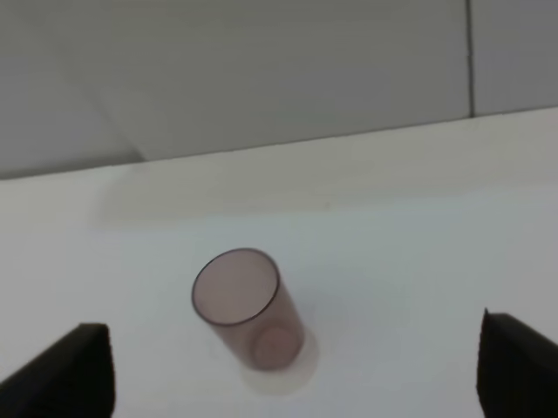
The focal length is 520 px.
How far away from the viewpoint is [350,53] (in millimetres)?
527

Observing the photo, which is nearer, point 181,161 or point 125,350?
point 125,350

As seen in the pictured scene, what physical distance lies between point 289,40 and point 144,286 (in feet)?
0.94

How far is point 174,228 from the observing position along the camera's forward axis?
1.907 feet

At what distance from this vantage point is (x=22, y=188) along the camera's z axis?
70.5cm

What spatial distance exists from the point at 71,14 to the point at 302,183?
0.930 ft

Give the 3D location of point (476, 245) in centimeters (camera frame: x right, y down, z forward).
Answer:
(17.7, 2.9, 46.9)

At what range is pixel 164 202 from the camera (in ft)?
2.02

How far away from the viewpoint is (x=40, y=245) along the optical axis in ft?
2.04

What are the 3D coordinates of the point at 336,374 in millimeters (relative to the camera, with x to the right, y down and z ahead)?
(47, 130, 423)

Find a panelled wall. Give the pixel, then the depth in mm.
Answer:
[261,70], 551 mm

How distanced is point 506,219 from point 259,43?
0.944 feet

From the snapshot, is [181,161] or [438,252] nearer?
[438,252]

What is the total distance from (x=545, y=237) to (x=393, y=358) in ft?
0.56

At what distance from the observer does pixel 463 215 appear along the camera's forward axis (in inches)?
19.42

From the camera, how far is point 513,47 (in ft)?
1.66

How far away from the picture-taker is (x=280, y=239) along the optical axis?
1.741 ft
